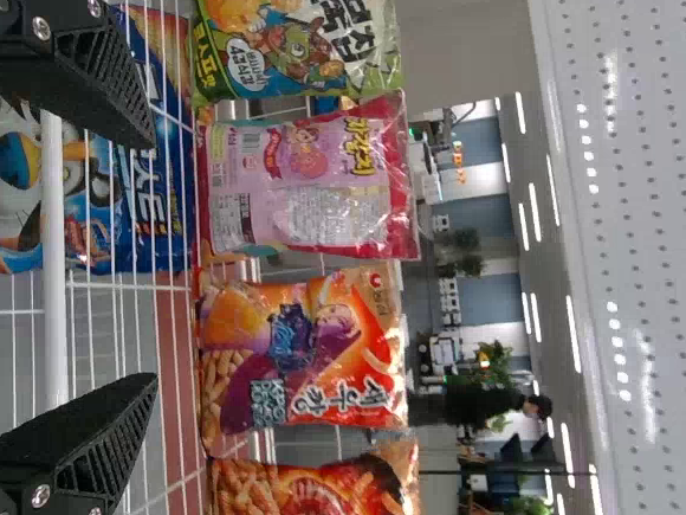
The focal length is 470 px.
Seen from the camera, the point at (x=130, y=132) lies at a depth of 15 cm.
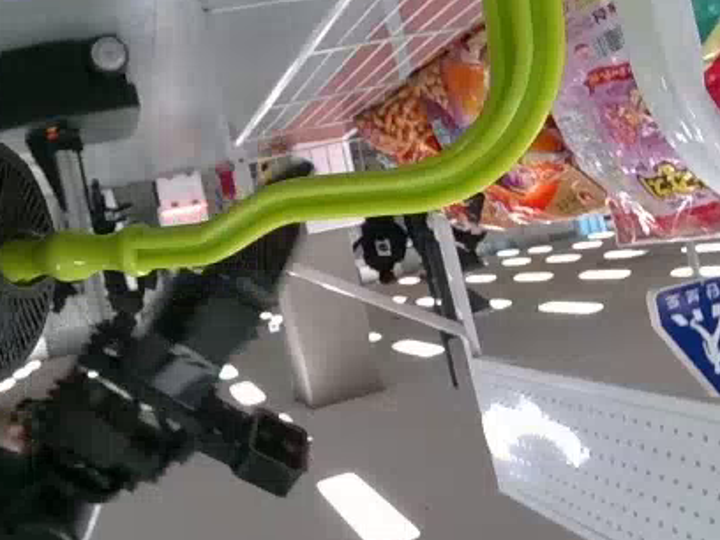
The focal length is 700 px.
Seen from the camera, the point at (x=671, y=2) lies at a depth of 22 cm.
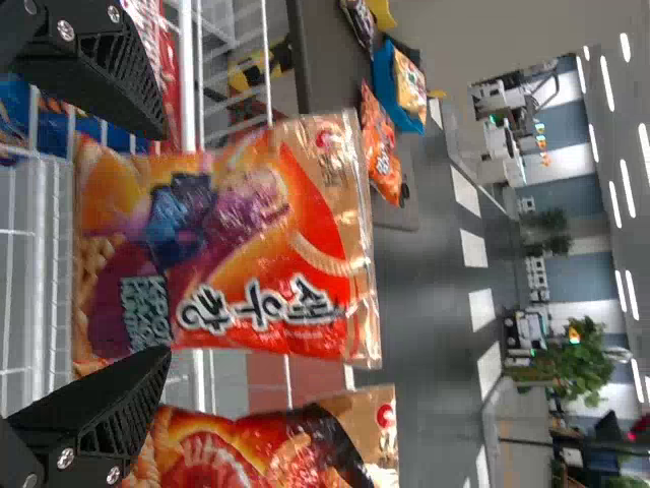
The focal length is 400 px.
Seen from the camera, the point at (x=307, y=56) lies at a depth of 99 cm.
